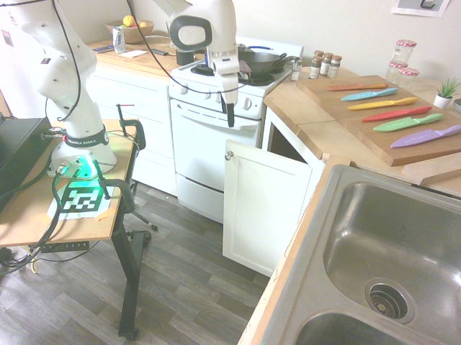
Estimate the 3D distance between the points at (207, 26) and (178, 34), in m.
0.074
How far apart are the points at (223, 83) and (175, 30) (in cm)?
17.6
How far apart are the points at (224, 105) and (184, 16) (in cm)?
30.4
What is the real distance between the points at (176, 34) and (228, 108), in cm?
24.5
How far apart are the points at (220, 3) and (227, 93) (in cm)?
21.7
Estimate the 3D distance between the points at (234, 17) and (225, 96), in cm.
19.9
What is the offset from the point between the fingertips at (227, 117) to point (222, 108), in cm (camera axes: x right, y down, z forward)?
-1.7, -3.5, 2.0
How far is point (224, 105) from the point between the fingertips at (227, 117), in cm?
4.7
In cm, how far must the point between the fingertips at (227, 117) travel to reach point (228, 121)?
5.2
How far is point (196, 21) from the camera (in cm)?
70.6
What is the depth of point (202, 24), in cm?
70.8
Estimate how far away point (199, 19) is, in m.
0.708
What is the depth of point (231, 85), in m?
0.767
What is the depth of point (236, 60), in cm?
76.4
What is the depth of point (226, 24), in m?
0.725
